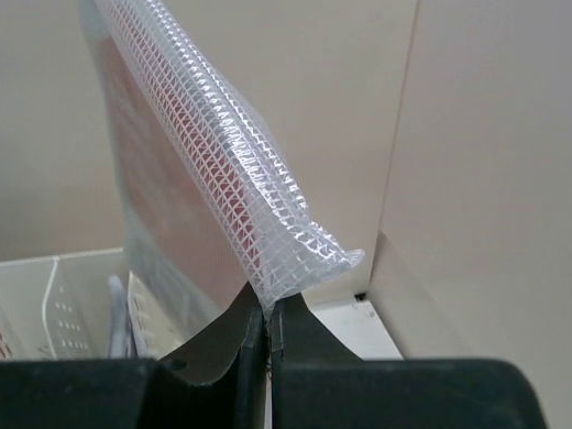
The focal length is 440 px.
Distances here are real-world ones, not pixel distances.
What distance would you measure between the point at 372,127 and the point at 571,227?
30.5 cm

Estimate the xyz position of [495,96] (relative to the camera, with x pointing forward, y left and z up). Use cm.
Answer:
(43.3, -21.0, 11.8)

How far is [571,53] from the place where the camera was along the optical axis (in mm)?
350

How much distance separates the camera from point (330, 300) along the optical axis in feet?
2.62

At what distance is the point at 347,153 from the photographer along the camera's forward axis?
0.63 meters

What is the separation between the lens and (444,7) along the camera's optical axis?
49.1 centimetres

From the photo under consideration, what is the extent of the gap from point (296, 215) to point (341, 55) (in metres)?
0.48

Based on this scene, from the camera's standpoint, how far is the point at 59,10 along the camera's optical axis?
17.30 inches

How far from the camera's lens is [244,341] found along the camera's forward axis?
0.281 feet

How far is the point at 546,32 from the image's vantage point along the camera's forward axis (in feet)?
1.22

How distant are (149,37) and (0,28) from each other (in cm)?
39.2

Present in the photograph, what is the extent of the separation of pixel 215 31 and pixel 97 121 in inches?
6.75

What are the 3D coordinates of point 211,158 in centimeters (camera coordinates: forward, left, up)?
(12.8, 2.2, 1.6)

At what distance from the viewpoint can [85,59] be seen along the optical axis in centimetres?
46.9

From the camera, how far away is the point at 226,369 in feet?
0.22

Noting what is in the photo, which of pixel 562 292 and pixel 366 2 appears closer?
pixel 562 292

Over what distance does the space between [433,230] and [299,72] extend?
26.7cm

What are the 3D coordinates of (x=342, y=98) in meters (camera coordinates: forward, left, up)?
(0.577, -0.075, 0.153)

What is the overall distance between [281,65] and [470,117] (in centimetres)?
22.8

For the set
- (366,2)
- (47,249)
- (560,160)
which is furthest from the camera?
(47,249)

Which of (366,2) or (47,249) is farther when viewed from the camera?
(47,249)

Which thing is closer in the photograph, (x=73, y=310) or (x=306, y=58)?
(x=73, y=310)

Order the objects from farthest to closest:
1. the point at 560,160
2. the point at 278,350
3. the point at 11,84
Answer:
the point at 11,84, the point at 560,160, the point at 278,350
